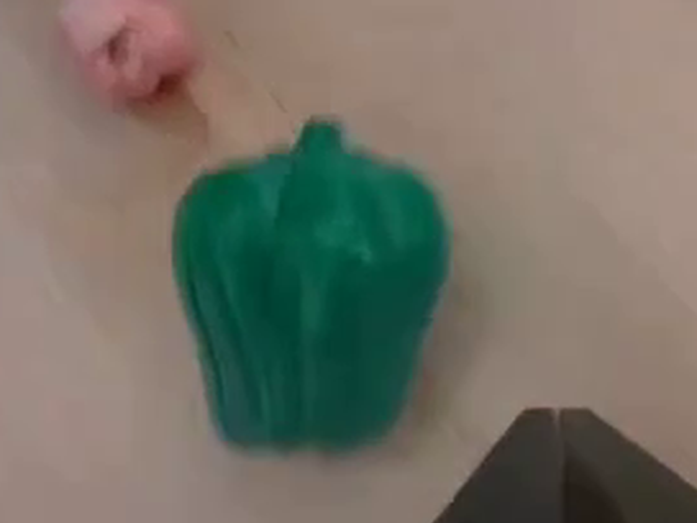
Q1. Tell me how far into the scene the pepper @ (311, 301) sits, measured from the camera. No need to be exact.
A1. About 142 mm

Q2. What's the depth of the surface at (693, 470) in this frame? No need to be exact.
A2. About 148 mm

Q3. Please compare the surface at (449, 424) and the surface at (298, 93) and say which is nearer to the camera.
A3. The surface at (449, 424)

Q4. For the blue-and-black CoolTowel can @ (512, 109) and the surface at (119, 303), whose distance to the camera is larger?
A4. Not in view

